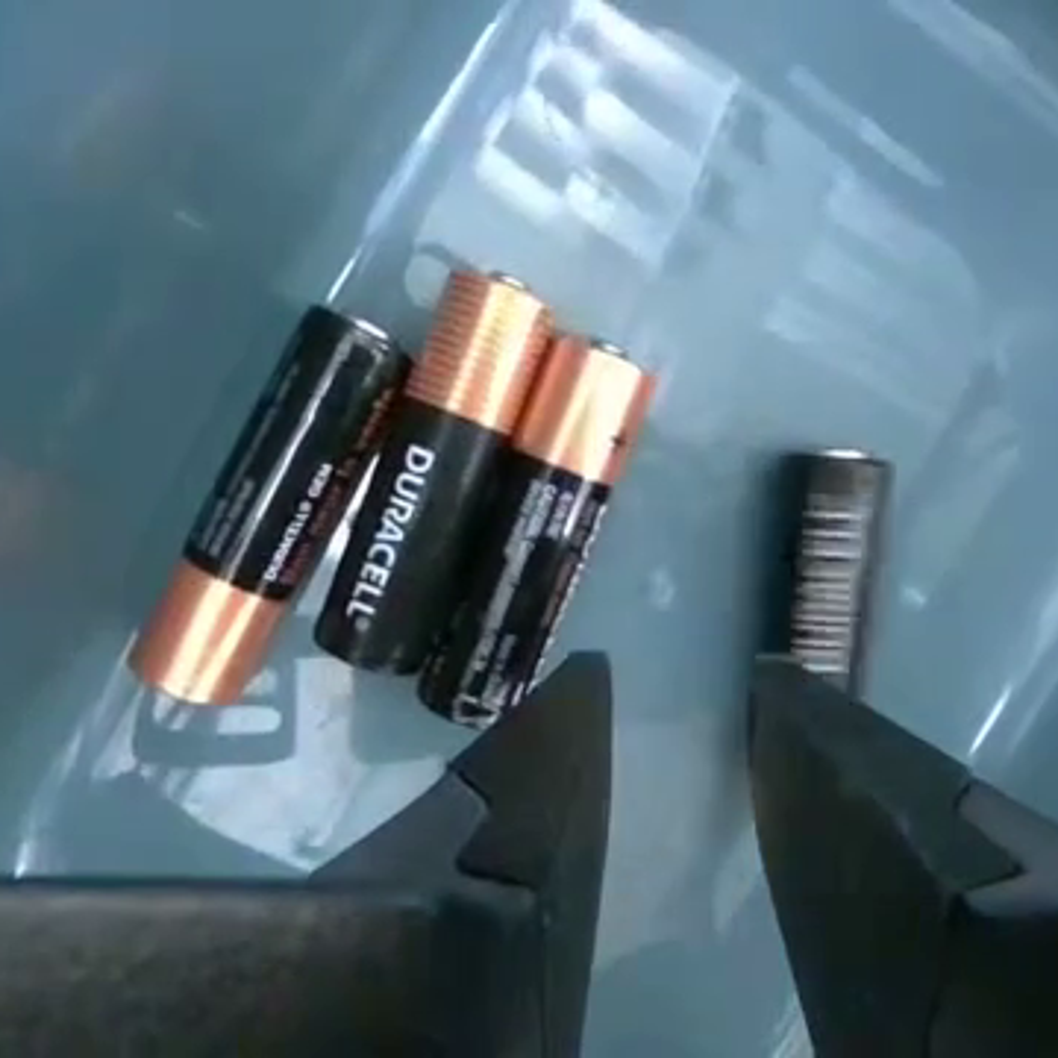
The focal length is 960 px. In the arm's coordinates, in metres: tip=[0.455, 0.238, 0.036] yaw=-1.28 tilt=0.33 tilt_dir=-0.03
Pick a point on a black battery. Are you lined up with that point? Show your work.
Black battery: pixel (836, 483)
Going straight down, the gripper lands at: (665, 685)
Gap right in the image ≈ 0.019 m
Gap up in the image ≈ 0.027 m
Image right, in the arm's axes = (cos(yaw), sin(yaw)) = (cos(-1.28), sin(-1.28)) = (0.287, -0.958)
Image up, in the arm's axes = (-sin(yaw), cos(yaw)) = (0.958, 0.287)
Move = gap right * image right + gap up * image up = 0.019 * (0.287, -0.958) + 0.027 * (0.958, 0.287) = (0.031, -0.010) m
New position = tip + move = (0.455, 0.238) + (0.031, -0.010) = (0.486, 0.228) m
Distance to move = sqrt(0.031^2 + (-0.010)^2) = 0.033 m
Lined up (within 0.02 m)? 0.033 >= 0.02, so no
